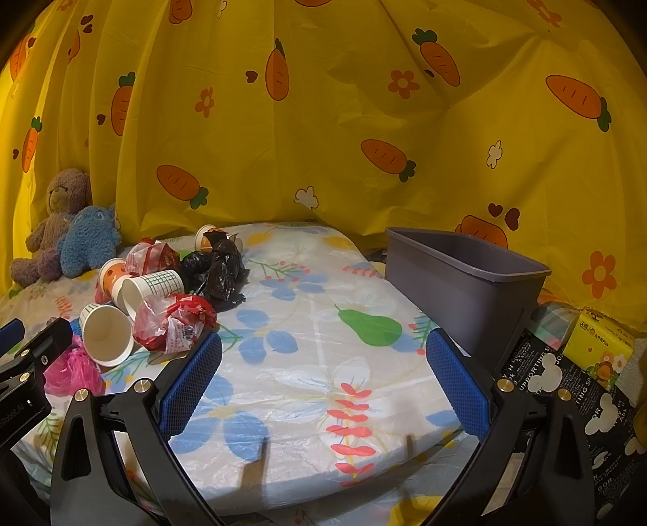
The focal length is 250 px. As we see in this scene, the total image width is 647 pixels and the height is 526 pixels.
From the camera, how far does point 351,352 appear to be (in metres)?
0.248

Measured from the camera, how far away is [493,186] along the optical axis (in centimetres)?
45.0

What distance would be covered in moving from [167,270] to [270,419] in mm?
257

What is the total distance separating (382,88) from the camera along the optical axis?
519 mm

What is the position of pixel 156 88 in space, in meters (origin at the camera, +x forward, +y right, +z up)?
(0.405, -0.415, 0.443)

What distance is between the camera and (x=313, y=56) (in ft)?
1.615

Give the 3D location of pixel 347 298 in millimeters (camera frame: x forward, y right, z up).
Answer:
(346, 37, -47)

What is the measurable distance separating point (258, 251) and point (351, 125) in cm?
40.7

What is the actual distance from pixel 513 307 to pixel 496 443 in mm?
291

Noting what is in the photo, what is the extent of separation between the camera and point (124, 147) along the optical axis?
39.5 cm

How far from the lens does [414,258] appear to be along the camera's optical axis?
324 mm

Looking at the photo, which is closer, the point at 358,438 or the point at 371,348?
the point at 358,438

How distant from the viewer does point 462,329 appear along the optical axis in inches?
9.79

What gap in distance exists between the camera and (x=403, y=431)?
15.7 centimetres

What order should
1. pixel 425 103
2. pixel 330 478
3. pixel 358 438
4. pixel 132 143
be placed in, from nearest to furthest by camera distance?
pixel 330 478 < pixel 358 438 < pixel 132 143 < pixel 425 103

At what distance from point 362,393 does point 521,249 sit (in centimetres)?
49.5

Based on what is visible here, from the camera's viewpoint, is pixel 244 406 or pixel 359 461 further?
pixel 244 406

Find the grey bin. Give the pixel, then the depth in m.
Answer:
(465,279), 0.237 m
